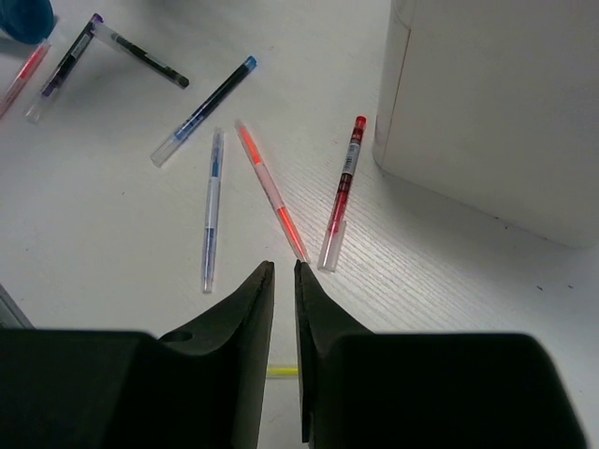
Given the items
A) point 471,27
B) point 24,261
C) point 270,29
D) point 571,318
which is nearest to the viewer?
point 471,27

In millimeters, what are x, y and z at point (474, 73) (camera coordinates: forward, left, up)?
(179, -86, 77)

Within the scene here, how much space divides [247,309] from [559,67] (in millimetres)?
168

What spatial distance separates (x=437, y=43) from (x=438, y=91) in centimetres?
3.1

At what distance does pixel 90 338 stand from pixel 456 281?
0.949ft

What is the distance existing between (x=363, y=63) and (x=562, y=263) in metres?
0.246

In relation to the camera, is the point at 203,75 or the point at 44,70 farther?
the point at 44,70

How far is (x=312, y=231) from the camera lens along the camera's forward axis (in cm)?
31.1

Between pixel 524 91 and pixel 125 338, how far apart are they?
0.204 metres

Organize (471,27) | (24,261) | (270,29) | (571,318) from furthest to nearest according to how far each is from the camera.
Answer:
1. (270,29)
2. (24,261)
3. (571,318)
4. (471,27)

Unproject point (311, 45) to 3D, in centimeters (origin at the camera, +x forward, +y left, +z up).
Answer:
(36.7, -1.1, 18.6)

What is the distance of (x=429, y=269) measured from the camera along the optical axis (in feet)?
0.951

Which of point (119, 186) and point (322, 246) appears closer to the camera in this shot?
point (322, 246)

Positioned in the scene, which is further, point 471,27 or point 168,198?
point 168,198

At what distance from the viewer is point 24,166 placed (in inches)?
14.44

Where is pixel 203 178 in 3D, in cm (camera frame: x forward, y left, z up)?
(33.8, 8.9, 4.8)

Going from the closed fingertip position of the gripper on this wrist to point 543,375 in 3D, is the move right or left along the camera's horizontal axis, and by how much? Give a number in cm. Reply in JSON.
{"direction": "right", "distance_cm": 2.8}

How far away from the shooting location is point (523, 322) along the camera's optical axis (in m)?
0.270

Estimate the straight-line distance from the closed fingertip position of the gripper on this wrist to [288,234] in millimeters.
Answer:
159

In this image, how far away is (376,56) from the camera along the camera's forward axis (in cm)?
35.4

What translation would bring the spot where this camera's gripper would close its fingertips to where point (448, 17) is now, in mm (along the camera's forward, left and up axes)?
(11, -72, 111)

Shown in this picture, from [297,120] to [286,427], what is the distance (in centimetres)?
26.0

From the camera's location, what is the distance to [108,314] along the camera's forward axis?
0.311 metres

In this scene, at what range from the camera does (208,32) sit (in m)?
0.388

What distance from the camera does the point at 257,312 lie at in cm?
9.7

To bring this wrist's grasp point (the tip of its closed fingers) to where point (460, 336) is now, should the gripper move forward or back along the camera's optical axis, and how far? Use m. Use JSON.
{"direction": "back", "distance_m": 0.115}

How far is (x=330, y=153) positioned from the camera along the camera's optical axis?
330 mm
